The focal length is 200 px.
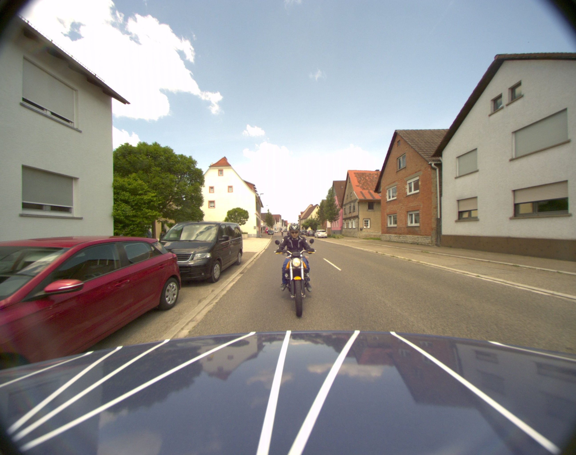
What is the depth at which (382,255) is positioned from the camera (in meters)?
12.1

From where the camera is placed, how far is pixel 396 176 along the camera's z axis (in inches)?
772

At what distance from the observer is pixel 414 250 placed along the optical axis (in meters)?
13.7

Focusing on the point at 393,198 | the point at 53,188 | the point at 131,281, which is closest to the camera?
the point at 131,281

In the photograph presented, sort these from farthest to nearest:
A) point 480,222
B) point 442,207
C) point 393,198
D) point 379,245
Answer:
point 393,198, point 379,245, point 442,207, point 480,222

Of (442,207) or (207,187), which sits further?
(207,187)

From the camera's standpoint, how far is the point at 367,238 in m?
28.9

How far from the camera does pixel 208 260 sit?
5559 millimetres

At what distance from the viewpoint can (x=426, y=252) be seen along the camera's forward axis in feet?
41.2

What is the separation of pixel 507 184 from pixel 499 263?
422 centimetres

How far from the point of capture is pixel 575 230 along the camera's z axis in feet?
24.0

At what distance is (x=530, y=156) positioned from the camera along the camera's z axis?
28.7 ft

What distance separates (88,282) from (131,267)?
51 cm

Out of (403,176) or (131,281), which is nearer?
(131,281)

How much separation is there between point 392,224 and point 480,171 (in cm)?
1010

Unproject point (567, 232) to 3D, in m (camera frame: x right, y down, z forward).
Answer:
(10.39, 0.11, 7.54)

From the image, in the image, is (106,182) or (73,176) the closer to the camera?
(73,176)

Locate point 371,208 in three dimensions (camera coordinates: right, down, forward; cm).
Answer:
(1420, -369, 3479)

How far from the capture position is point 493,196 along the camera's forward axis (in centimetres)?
1034

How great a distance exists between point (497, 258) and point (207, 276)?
12.5 meters

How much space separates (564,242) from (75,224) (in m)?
17.7

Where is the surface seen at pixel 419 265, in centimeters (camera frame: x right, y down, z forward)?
(565, 153, 879)

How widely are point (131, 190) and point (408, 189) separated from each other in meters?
19.5
